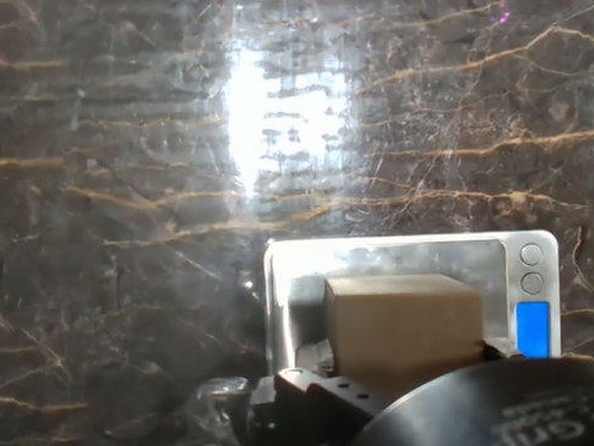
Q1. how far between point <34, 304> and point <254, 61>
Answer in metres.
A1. 0.141 metres

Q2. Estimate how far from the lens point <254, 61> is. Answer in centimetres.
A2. 24.4 centimetres

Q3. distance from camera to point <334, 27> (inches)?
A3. 9.7 inches

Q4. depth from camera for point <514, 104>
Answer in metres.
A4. 0.250 metres

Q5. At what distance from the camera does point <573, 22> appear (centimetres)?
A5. 25.0 centimetres

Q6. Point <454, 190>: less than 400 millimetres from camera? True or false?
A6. true

